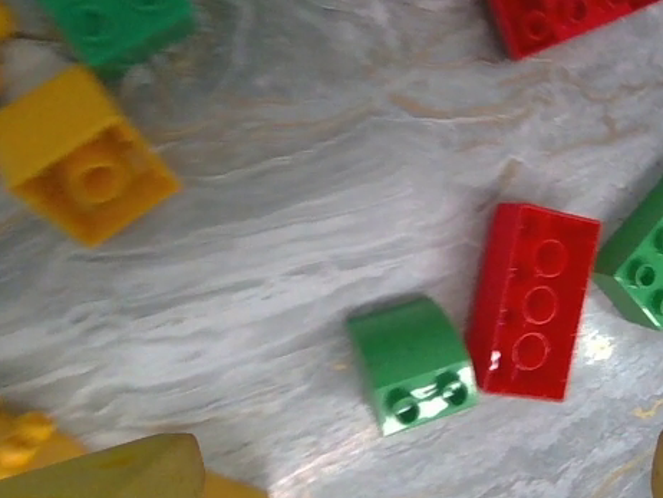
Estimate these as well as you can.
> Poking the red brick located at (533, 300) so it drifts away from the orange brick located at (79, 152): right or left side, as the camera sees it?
left
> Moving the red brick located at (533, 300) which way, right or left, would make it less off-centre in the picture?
left
